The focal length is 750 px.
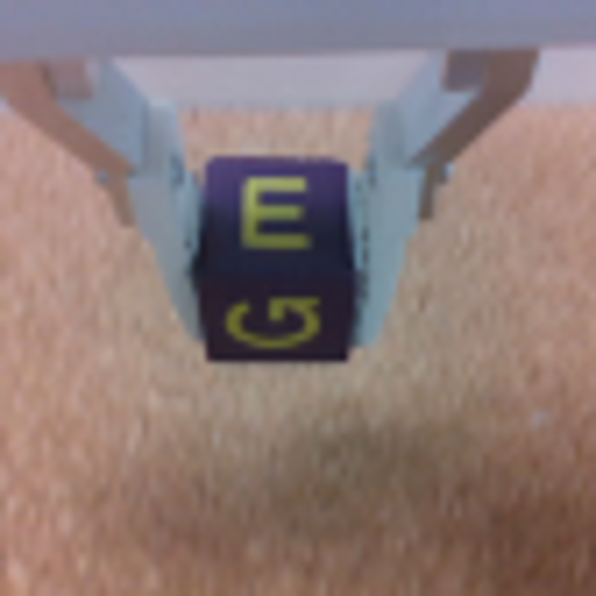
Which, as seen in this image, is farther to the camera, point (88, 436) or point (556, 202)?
point (556, 202)

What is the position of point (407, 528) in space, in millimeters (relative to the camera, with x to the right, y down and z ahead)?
(31, 70, 230)

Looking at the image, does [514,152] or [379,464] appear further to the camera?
[514,152]

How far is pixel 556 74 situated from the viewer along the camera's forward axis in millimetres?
385

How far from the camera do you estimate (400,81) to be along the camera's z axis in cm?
37.4

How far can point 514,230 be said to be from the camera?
12.85 inches

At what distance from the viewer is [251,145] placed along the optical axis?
358 millimetres

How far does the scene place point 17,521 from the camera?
0.737 feet

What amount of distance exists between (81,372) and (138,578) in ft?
0.259

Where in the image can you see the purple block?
(266, 266)

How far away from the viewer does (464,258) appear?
1.024 ft

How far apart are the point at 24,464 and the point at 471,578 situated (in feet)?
0.463

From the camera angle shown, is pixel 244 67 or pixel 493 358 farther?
pixel 244 67

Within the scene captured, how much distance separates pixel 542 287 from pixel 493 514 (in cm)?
10.6

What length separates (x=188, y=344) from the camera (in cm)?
27.3

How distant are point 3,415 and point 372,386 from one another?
0.125 m

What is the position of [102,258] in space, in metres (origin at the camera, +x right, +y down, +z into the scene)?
(-0.081, -0.016, 0.300)

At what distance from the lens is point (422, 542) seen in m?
0.226
